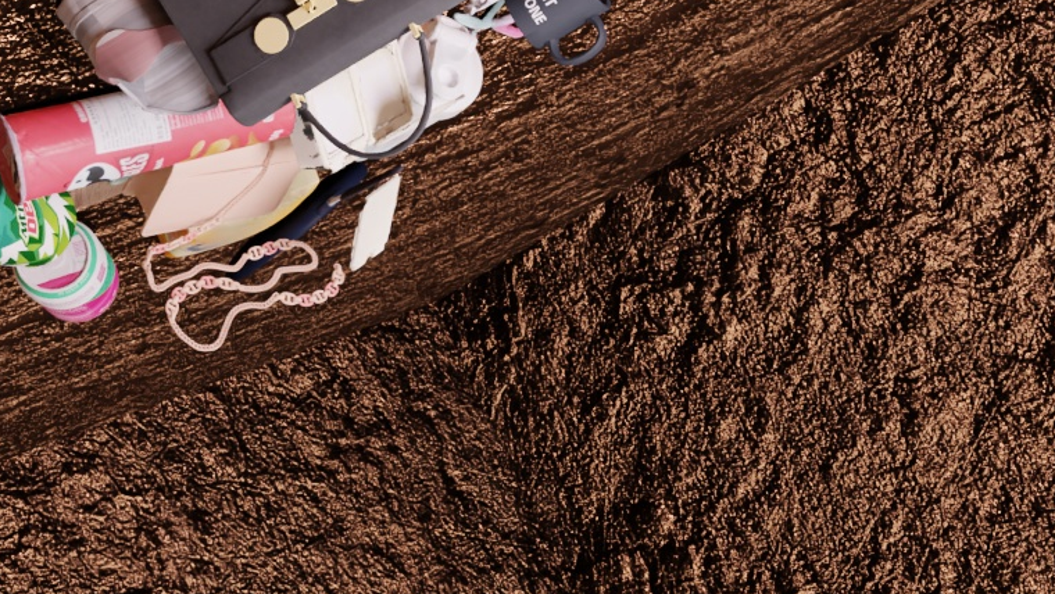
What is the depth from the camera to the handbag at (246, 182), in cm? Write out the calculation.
Edges: (144, 271), (300, 201)
Real span across the line of sight ≈ 15.3 cm
Span in the image = √((300 - 144)² + (271 - 201)²) = 171 px
Focal length ≈ 1270 px
Depth = focal length × real span / span in the image = 1270 × 15.3 / 171 = 113.6 cm
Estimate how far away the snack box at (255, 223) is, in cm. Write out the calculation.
Edges: (166, 255), (318, 183)
Real span across the line of sight ≈ 17.5 cm
Span in the image = √((318 - 166)² + (255 - 183)²) = 168 px
Depth = focal length × real span / span in the image = 1270 × 17.5 / 168 = 132.3 cm
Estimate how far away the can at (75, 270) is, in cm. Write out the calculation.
Edges: (32, 300), (105, 248)
Real span across the line of sight ≈ 9.3 cm
Span in the image = √((105 - 32)² + (300 - 248)²) = 90 px
Depth = focal length × real span / span in the image = 1270 × 9.3 / 90 = 131.2 cm
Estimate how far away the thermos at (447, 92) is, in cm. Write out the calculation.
Edges: (462, 25), (366, 151)
Real span across the line of sight ≈ 15.9 cm
Span in the image = √((462 - 366)² + (151 - 25)²) = 158 px
Depth = focal length × real span / span in the image = 1270 × 15.9 / 158 = 127.8 cm
